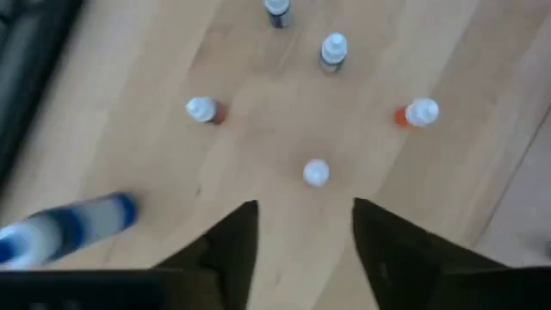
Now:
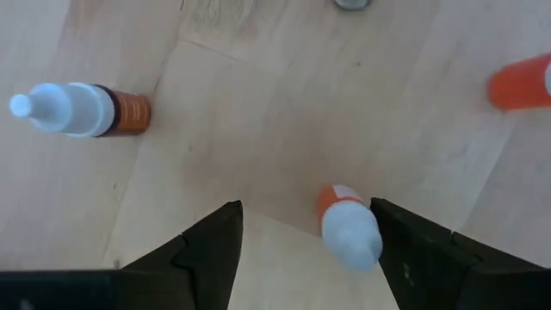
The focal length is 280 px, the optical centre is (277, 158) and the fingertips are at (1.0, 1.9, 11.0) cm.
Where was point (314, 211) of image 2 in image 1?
[301, 169]
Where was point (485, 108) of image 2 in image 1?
[392, 126]
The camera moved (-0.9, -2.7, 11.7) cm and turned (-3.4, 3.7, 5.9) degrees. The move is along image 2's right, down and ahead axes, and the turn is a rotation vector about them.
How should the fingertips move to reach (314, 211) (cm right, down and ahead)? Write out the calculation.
Same point in image 1: (301, 169)
Lens distortion: small
Without the rotation = (301, 169) rotated by (3.4, -3.7, -5.9) degrees = (283, 151)
Disparity in y = 151 - 211 = -60 px
Pixels from centre = 151 - 158 = -7 px
Depth = (focal length * move down - pixels from centre * move ahead) / disparity = (280 * (-2.7) - (-7) * 11.7) / (-60) = (-756 - (-81.9)) / (-60) = -674.1 / (-60) = 11.2 cm
Right of the camera = (x - centre x) * depth / focal length = (314 - 277) * 11.2 / 280 = 1.5 cm
Down from the camera = (y - centre y) * depth / focal length = (211 - 158) * 11.2 / 280 = 2.1 cm
From the fingertips = (right, down, depth) - fingertips = (1.5, 2.1, 11.2) - (1.0, 1.9, 11.0) = (0.5, 0.2, 0.2) cm
Would the fingertips close on that exact spot? yes
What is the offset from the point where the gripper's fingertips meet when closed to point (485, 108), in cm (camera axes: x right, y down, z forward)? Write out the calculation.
Same point in image 1: (392, 126)
Lens distortion: small
Without the rotation = (392, 126) rotated by (3.4, -3.7, -5.9) degrees = (368, 99)
Disparity in x = 368 - 485 = -117 px
Pixels from centre = 368 - 277 = 91 px
Depth = (focal length * move right - pixels from centre * move ahead) / disparity = (280 * (-0.9) - 91 * 11.7) / (-117) = (-252 - 1064.7) / (-117) = -1316.7 / (-117) = 11.3 cm
Right of the camera ≈ 8.6 cm
Down from the camera ≈ -2.0 cm
From the fingertips = (right, down, depth) - fingertips = (8.6, -2.0, 11.3) - (1.0, 1.9, 11.0) = (7.6, -3.9, 0.3) cm
Would the fingertips close on that exact spot? no
